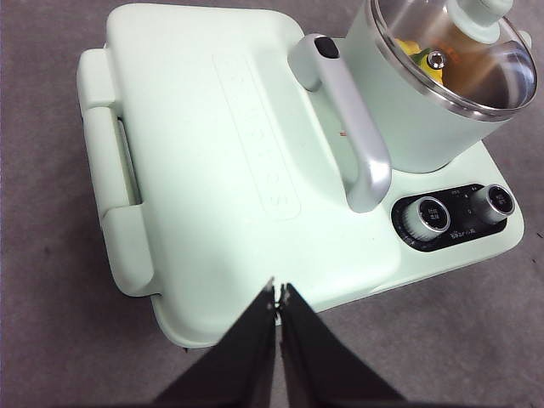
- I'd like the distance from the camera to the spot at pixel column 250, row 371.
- roughly 76 mm
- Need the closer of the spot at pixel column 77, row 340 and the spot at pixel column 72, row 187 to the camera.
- the spot at pixel column 77, row 340
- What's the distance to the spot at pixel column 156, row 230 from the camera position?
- roughly 229 mm
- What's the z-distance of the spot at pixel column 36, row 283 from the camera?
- roughly 273 mm
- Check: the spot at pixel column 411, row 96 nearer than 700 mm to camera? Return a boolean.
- true
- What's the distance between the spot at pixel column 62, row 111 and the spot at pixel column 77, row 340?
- roughly 192 mm
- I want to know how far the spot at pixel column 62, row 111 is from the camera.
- roughly 334 mm
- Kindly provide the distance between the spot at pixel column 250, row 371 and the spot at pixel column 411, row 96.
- roughly 263 mm
